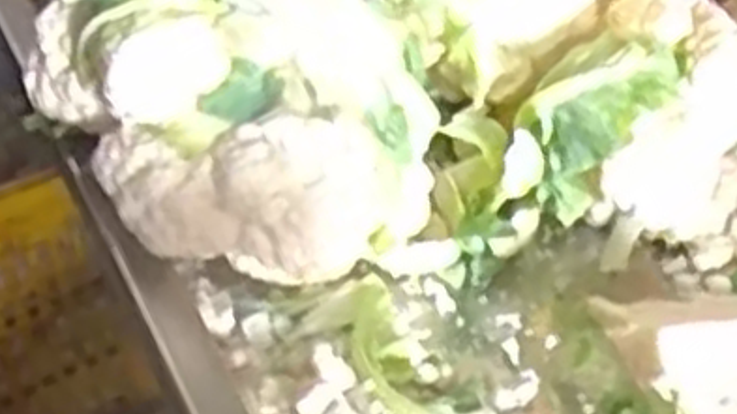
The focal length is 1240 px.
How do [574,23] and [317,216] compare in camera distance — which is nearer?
[317,216]

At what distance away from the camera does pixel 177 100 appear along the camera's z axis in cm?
46.7

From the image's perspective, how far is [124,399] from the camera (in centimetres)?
93.6

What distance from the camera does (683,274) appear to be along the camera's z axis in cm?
57.8

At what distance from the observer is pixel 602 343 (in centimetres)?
50.6

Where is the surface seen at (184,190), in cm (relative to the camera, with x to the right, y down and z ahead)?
(-7.0, -0.7, 47.1)

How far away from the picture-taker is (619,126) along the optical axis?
1.739 feet

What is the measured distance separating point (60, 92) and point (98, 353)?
44.5 centimetres

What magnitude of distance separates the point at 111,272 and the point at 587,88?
1.429 ft

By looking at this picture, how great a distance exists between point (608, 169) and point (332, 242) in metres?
0.133

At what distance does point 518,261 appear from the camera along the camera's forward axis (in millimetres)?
572

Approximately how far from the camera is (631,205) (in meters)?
0.552

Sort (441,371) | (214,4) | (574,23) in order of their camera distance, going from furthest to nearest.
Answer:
1. (574,23)
2. (441,371)
3. (214,4)

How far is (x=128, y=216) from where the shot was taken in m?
0.480

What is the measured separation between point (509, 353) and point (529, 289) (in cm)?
5.7

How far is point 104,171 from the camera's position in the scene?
481mm

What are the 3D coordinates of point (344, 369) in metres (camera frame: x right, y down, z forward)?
(-0.010, 0.067, 0.514)

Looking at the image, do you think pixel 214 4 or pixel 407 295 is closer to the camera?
pixel 214 4

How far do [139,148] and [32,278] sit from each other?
0.384 m

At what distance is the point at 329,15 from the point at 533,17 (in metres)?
0.113

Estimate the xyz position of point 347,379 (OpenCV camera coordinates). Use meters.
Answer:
(-0.008, 0.070, 0.511)

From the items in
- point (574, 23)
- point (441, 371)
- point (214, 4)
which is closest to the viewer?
point (214, 4)

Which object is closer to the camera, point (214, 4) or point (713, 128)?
point (214, 4)
